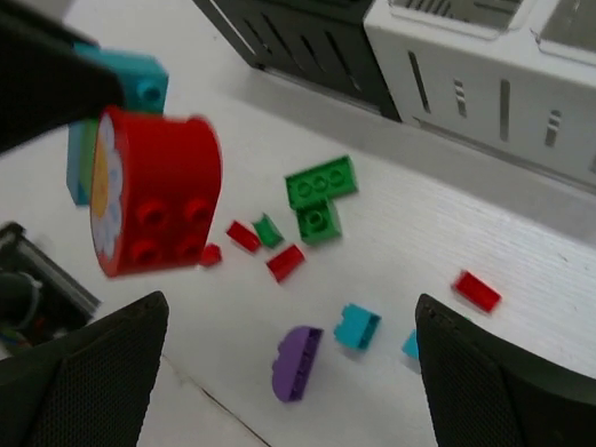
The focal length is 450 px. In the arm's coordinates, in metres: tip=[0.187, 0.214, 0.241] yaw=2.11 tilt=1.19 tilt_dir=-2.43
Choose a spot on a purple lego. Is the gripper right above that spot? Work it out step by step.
Purple lego: at (298, 349)
Going straight down, the gripper lands at: (416, 346)
Gap right in the image ≈ -0.088 m
Gap up in the image ≈ -0.002 m
Image right, in the arm's axes = (cos(yaw), sin(yaw)) = (cos(2.11), sin(2.11)) = (-0.513, 0.858)
Image up, in the arm's axes = (-sin(yaw), cos(yaw)) = (-0.858, -0.513)
Move = gap right · image right + gap up · image up = -0.088 · (-0.513, 0.858) + (-0.002) · (-0.858, -0.513) = (0.047, -0.074) m
Goal = tip + move = (0.187, 0.214) + (0.047, -0.074) = (0.234, 0.140) m
Length of the move = √(0.047² + (-0.074)²) = 0.088 m
Lined up (within 0.02 m)? 0.088 ≥ 0.02, so no
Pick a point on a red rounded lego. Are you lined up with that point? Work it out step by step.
Red rounded lego: at (157, 166)
Going straight down, the gripper lands at: (416, 346)
Gap right in the image ≈ -0.030 m
Gap up in the image ≈ 0.039 m
Image right, in the arm's axes = (cos(yaw), sin(yaw)) = (cos(2.11), sin(2.11)) = (-0.513, 0.858)
Image up, in the arm's axes = (-sin(yaw), cos(yaw)) = (-0.858, -0.513)
Move = gap right · image right + gap up · image up = -0.030 · (-0.513, 0.858) + 0.039 · (-0.858, -0.513) = (-0.018, -0.046) m
Goal = tip + move = (0.187, 0.214) + (-0.018, -0.046) = (0.169, 0.168) m
Length of the move = √((-0.018)² + (-0.046)²) = 0.049 m
Lined up (within 0.02 m)? 0.049 ≥ 0.02, so no
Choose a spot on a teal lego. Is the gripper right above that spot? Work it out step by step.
Teal lego: at (352, 333)
Going straight down, the gripper lands at: (416, 346)
Gap right in the image ≈ -0.042 m
Gap up in the image ≈ 0.009 m
Image right, in the arm's axes = (cos(yaw), sin(yaw)) = (cos(2.11), sin(2.11)) = (-0.513, 0.858)
Image up, in the arm's axes = (-sin(yaw), cos(yaw)) = (-0.858, -0.513)
Move = gap right · image right + gap up · image up = -0.042 · (-0.513, 0.858) + 0.009 · (-0.858, -0.513) = (0.014, -0.041) m
Goal = tip + move = (0.187, 0.214) + (0.014, -0.041) = (0.201, 0.173) m
Length of the move = √(0.014² + (-0.041)²) = 0.043 m
Lined up (within 0.02 m)? 0.043 ≥ 0.02, so no
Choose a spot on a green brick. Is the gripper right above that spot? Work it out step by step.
Green brick: at (327, 181)
Going straight down, the gripper lands at: (416, 346)
Gap right in the image ≈ -0.070 m
Gap up in the image ≈ 0.148 m
Image right, in the arm's axes = (cos(yaw), sin(yaw)) = (cos(2.11), sin(2.11)) = (-0.513, 0.858)
Image up, in the arm's axes = (-sin(yaw), cos(yaw)) = (-0.858, -0.513)
Move = gap right · image right + gap up · image up = -0.070 · (-0.513, 0.858) + 0.148 · (-0.858, -0.513) = (-0.091, -0.136) m
Goal = tip + move = (0.187, 0.214) + (-0.091, -0.136) = (0.096, 0.078) m
Length of the move = √((-0.091)² + (-0.136)²) = 0.164 m
Lined up (within 0.02 m)? 0.164 ≥ 0.02, so no
